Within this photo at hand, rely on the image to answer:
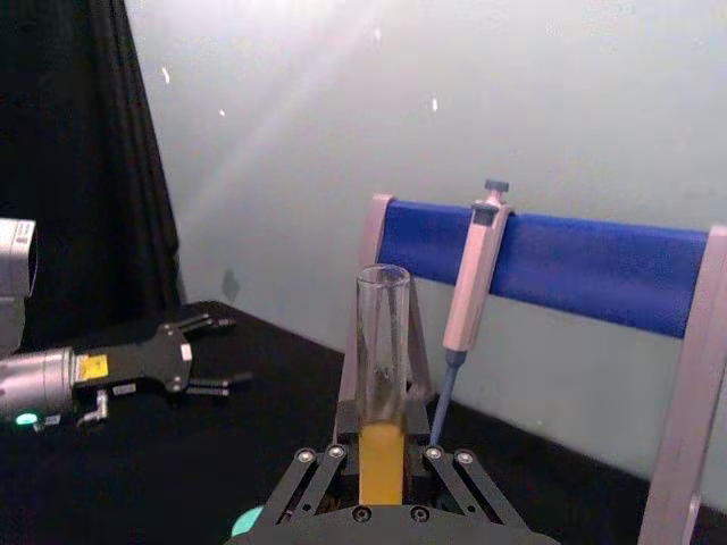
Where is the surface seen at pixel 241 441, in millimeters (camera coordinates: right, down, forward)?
(-135, 191, 505)

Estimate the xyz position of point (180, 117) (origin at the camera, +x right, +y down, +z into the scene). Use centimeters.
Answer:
(-35.6, -30.6, 87.4)

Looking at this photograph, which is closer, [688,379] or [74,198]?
[688,379]

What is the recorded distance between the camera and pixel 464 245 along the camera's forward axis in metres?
0.38

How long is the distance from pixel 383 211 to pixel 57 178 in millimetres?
769

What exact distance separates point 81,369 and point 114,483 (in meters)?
0.14

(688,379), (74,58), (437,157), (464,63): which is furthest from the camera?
(74,58)

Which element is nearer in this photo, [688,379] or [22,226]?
[688,379]

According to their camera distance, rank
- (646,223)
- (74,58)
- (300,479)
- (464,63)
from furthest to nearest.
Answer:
(74,58), (464,63), (646,223), (300,479)

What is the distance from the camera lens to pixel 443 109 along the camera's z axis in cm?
49.3

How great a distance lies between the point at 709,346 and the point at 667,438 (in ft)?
0.21

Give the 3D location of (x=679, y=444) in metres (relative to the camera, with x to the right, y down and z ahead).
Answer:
(0.198, 0.107, 0.275)

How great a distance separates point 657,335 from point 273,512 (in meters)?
0.41

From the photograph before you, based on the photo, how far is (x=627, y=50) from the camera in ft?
1.20

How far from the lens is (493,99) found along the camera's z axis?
45.1 centimetres

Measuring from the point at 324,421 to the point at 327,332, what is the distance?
0.686 ft

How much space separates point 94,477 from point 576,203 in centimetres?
54.9

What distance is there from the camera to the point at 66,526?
1.295 feet

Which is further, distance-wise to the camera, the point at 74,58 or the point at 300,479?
the point at 74,58

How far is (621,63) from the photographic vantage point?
0.37 meters

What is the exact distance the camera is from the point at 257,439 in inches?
19.97

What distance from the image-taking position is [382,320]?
0.13 meters

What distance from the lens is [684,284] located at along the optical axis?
0.28 metres
